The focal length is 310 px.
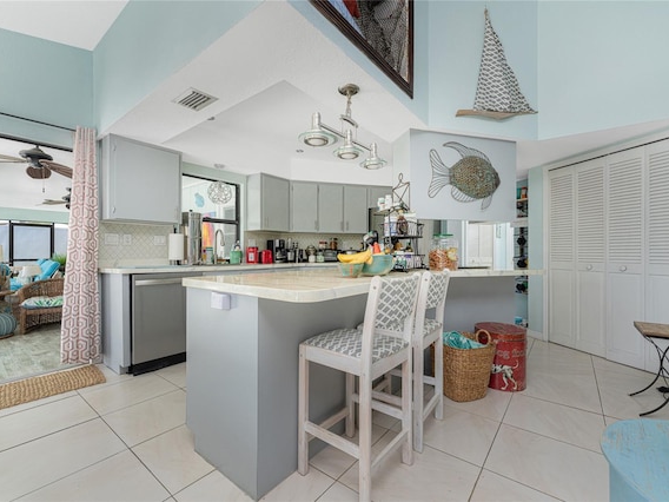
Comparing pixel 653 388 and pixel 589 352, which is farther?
pixel 589 352

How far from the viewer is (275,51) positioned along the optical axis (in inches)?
70.0

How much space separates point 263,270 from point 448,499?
296 centimetres

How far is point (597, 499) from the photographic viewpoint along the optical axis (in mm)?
1372

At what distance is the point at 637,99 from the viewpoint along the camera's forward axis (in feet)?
8.92

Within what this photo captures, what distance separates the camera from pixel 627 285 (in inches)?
123

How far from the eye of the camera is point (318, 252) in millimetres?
5131

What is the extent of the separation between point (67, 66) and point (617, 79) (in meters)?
5.21

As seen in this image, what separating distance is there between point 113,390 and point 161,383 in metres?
0.34

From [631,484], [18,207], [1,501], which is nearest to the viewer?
[631,484]

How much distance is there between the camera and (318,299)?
113 centimetres

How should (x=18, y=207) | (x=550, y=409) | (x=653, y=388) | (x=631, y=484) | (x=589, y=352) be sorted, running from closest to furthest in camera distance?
(x=631, y=484) → (x=550, y=409) → (x=653, y=388) → (x=589, y=352) → (x=18, y=207)

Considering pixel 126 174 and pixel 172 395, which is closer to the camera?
pixel 172 395

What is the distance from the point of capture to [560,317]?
12.2ft

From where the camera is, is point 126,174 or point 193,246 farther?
point 193,246

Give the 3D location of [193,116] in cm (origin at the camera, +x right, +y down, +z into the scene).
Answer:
(-124, -119, 268)

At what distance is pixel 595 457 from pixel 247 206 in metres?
4.34

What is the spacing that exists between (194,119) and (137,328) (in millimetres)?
1947

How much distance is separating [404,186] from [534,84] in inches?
66.8

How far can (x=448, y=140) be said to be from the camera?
295cm

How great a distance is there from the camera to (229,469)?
1.48 metres

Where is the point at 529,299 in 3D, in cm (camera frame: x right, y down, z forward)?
(259, 65, 408)

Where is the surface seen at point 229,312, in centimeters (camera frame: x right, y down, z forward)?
(-51, 30, 148)
